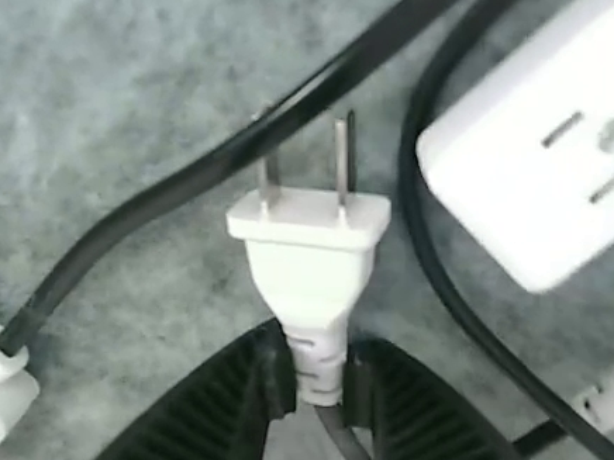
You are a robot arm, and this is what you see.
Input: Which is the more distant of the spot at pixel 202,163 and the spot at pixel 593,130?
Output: spot at pixel 202,163
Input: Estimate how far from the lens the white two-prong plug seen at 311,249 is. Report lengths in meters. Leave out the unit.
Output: 0.10
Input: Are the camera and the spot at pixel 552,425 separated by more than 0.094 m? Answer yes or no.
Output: Yes
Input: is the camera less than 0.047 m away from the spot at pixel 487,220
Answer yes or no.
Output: No
